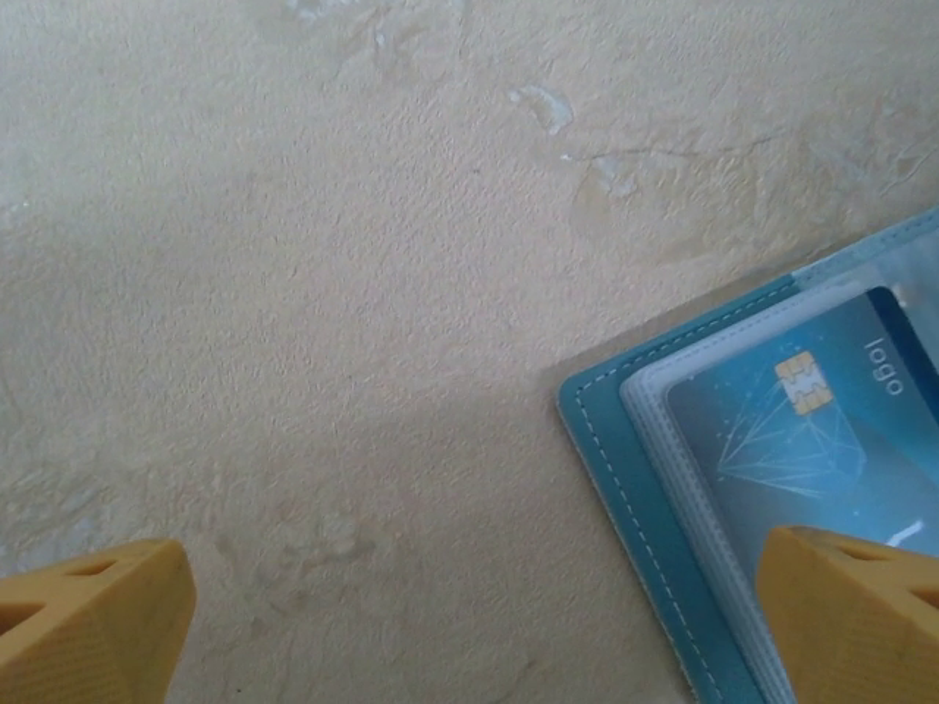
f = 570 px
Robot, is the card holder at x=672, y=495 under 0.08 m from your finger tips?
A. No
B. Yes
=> B.
